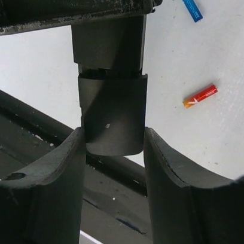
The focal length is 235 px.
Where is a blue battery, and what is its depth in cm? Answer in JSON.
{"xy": [188, 3], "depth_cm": 26.4}
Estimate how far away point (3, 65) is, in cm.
37.1
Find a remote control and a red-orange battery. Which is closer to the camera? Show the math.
Remote control: at (112, 111), depth ≈ 13.6 cm
Red-orange battery: at (200, 96), depth ≈ 28.5 cm
Depths: 13.6 < 28.5
Closer to the camera: remote control
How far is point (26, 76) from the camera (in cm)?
36.3
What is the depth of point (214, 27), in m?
0.270
